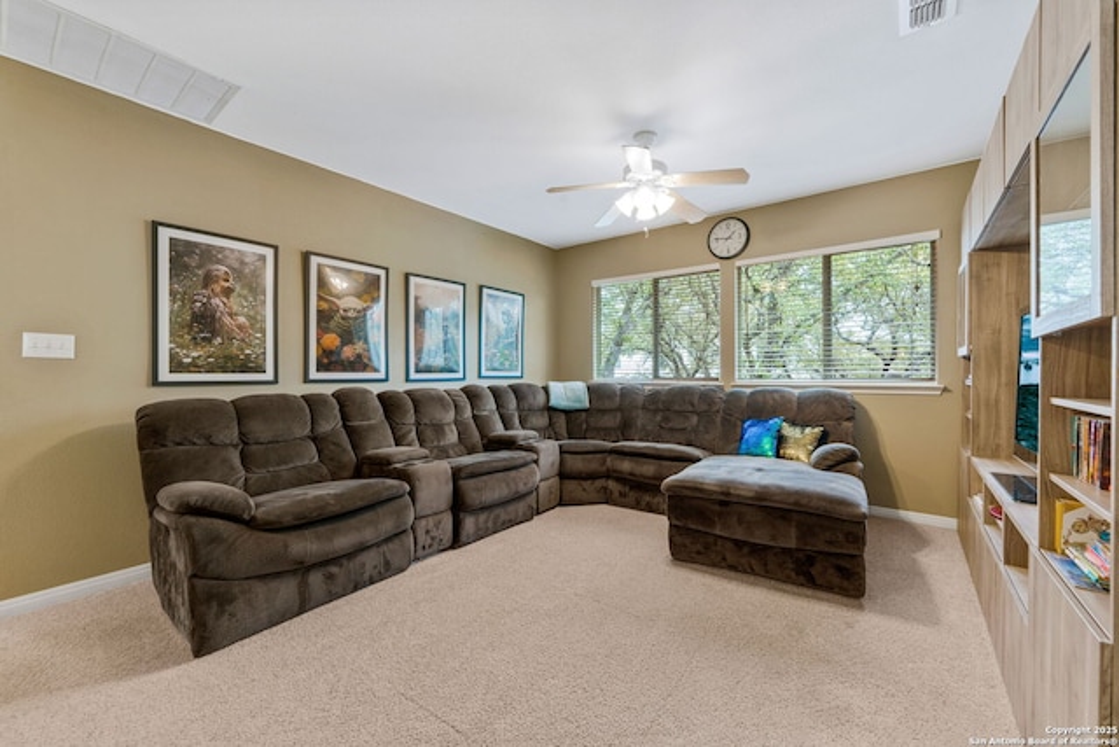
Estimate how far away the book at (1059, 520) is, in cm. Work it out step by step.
Edges: (1078, 501), (1054, 550)
Physical span ≈ 16.5 cm
Apparent span = sqrt((1078 - 1054)^2 + (550 - 501)^2) = 55 px
Focal length ≈ 470 px
Distance from the camera = focal length * physical span / apparent span = 470 * 16.5 / 55 = 141.0 cm
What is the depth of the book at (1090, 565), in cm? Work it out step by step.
Edges: (1069, 546), (1108, 590)
Physical span ≈ 15.6 cm
Apparent span = sqrt((1108 - 1069)^2 + (590 - 546)^2) = 59 px
Distance from the camera = focal length * physical span / apparent span = 470 * 15.6 / 59 = 124.3 cm
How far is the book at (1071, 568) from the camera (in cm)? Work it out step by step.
Edges: (1042, 550), (1102, 591)
Physical span ≈ 19.5 cm
Apparent span = sqrt((1102 - 1042)^2 + (591 - 550)^2) = 73 px
Distance from the camera = focal length * physical span / apparent span = 470 * 19.5 / 73 = 125.5 cm
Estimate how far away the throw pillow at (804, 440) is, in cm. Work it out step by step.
Edges: (778, 442), (823, 442)
Physical span ≈ 35.0 cm
Apparent span = 823 - 778 = 45 px
Distance from the camera = focal length * physical span / apparent span = 470 * 35.0 / 45 = 365.6 cm
